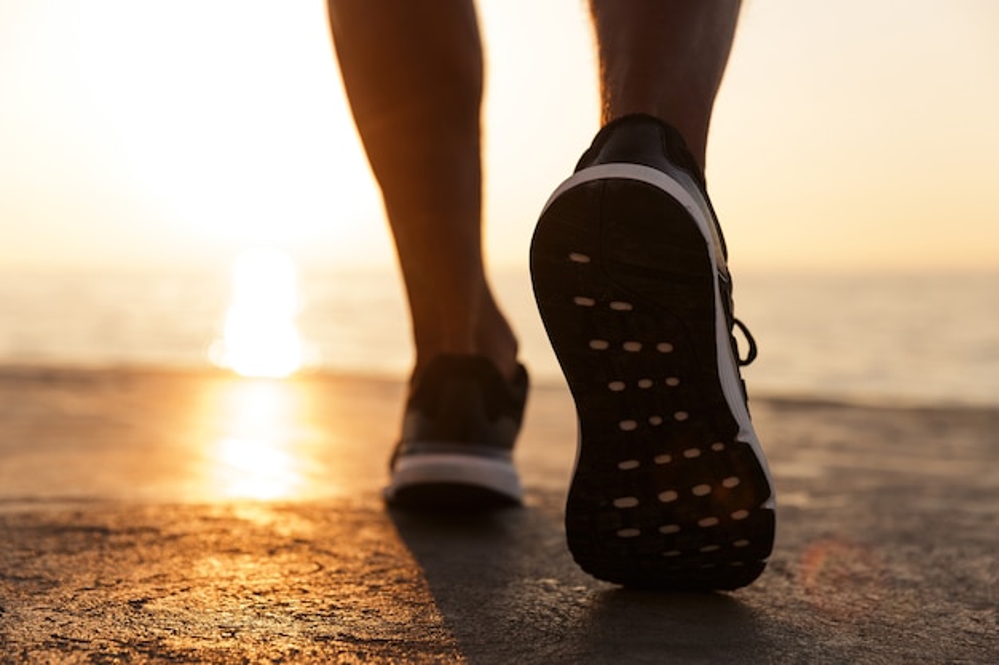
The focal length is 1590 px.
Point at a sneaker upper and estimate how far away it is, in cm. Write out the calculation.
Location: (463, 409)
Endpoints: (402, 421), (525, 394)
Size in the image = sqrt((525 - 402)^2 + (421 - 394)^2) = 126 px
Actual size ≈ 9.6 cm
Distance = focal length * actual size / size in the image = 1590 * 9.6 / 126 = 121.1 cm
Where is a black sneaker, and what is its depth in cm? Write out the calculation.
Location: (650, 369)
Endpoints: (612, 123), (685, 589)
Size in the image = sqrt((685 - 612)^2 + (589 - 123)^2) = 472 px
Actual size ≈ 27.4 cm
Distance = focal length * actual size / size in the image = 1590 * 27.4 / 472 = 92.3 cm
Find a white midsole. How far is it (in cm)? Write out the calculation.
Location: (714, 252)
Endpoints: (624, 163), (771, 504)
Size in the image = sqrt((771 - 624)^2 + (504 - 163)^2) = 371 px
Actual size ≈ 21.2 cm
Distance = focal length * actual size / size in the image = 1590 * 21.2 / 371 = 90.9 cm
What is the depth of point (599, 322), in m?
0.921
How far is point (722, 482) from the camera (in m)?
0.926
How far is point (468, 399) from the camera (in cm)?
120.2
